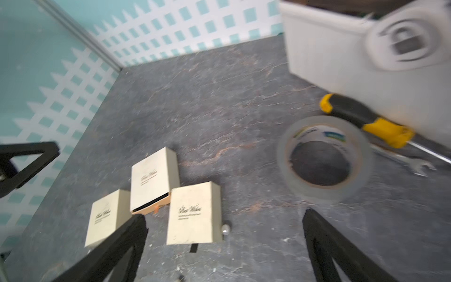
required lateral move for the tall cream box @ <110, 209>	left
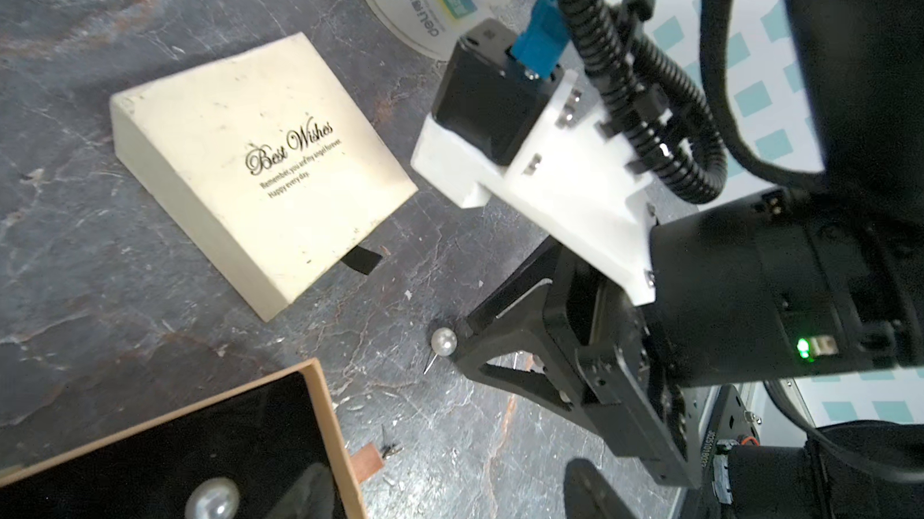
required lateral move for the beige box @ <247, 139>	left
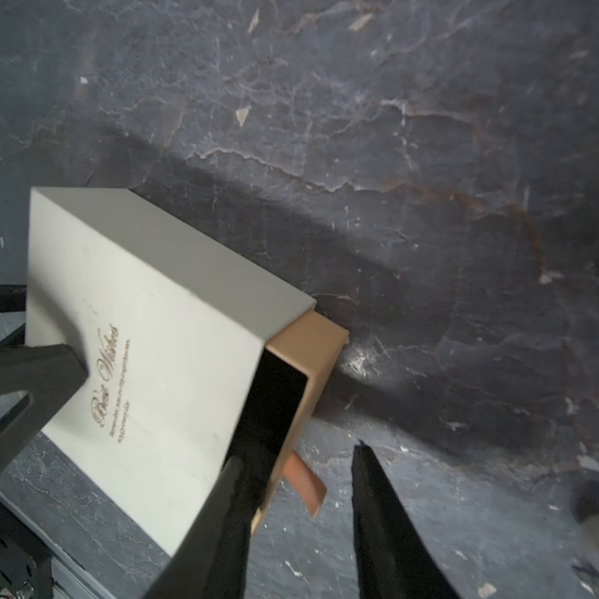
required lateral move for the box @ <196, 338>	left
